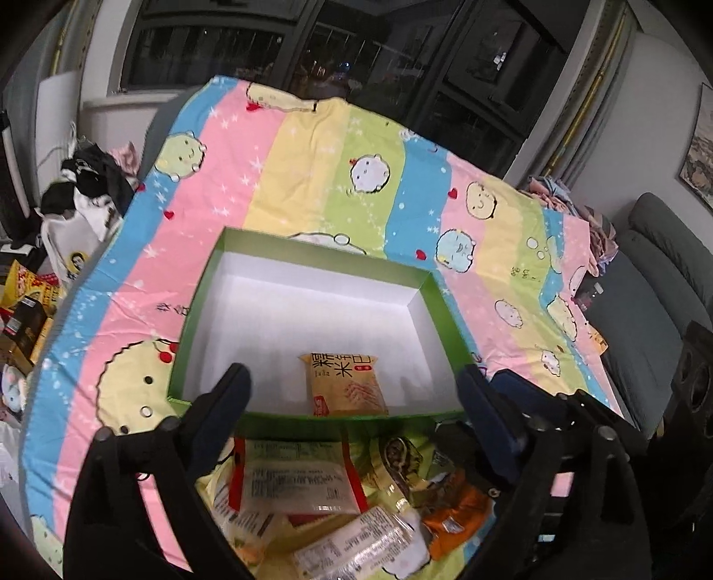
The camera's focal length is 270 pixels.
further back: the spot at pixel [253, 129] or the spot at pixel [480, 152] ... The spot at pixel [480, 152]
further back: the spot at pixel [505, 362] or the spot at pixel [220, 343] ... The spot at pixel [505, 362]
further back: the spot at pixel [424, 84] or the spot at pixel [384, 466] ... The spot at pixel [424, 84]
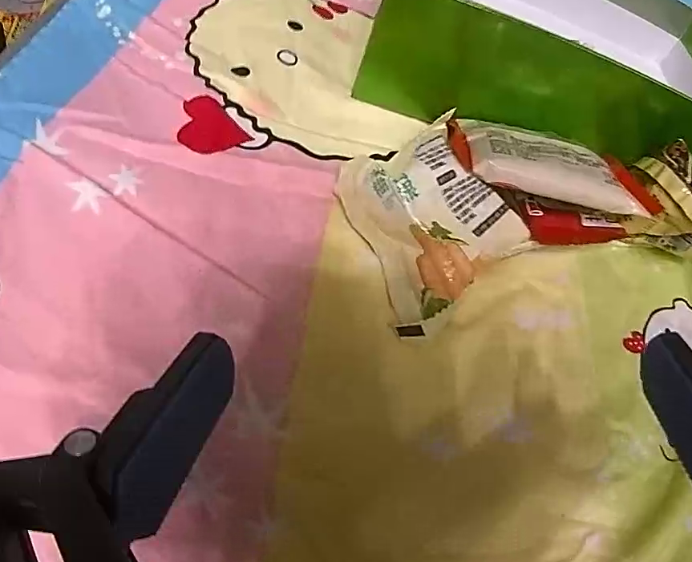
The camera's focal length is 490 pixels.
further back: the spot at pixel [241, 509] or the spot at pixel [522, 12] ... The spot at pixel [522, 12]
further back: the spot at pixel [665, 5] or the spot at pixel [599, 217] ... The spot at pixel [665, 5]
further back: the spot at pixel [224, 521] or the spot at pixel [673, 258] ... The spot at pixel [673, 258]
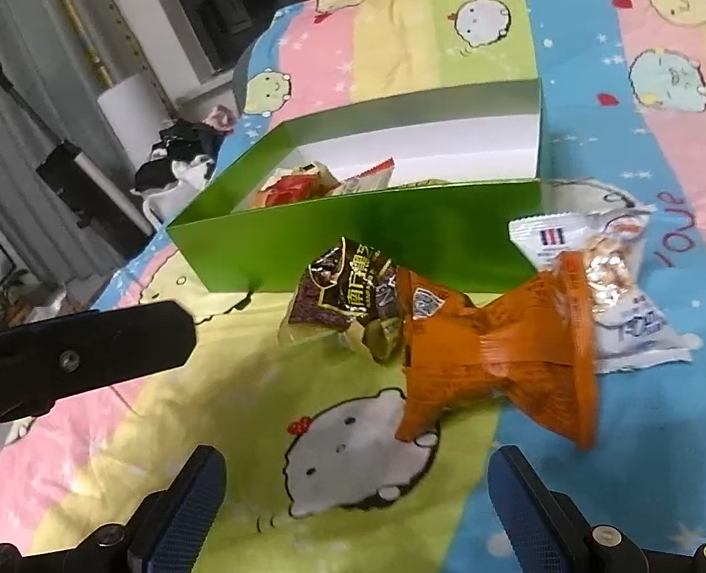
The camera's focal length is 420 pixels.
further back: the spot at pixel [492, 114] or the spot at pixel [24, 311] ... The spot at pixel [24, 311]
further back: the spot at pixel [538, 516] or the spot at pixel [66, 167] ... The spot at pixel [66, 167]
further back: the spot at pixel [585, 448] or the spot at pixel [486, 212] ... The spot at pixel [486, 212]
